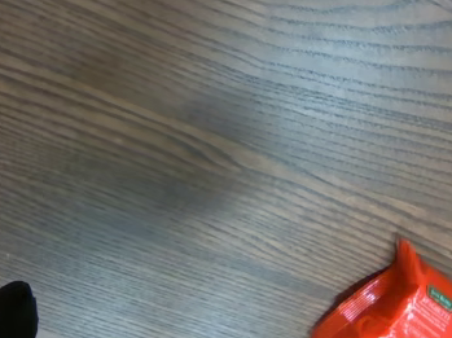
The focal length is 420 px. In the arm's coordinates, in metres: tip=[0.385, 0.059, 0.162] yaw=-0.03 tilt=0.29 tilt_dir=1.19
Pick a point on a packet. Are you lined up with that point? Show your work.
Packet: pixel (398, 330)
Where the gripper would land: (223, 160)
Gap right in the picture ~ 0.110 m
Gap up in the picture ~ -0.108 m
Picture right, in the arm's axes = (cos(yaw), sin(yaw)) = (cos(-0.03), sin(-0.03)) = (1.000, -0.030)
Picture up, in the arm's axes = (-sin(yaw), cos(yaw)) = (0.030, 1.000)
Move = gap right * picture right + gap up * picture up = 0.110 * (1.000, -0.030) + (-0.108) * (0.030, 1.000) = (0.107, -0.111) m
Target = tip + move = (0.385, 0.059) + (0.107, -0.111) = (0.492, -0.052) m
Length of the move = sqrt(0.107**2 + (-0.111)**2) = 0.154 m
Lined up (within 0.02 m)? 0.154 >= 0.02, so no
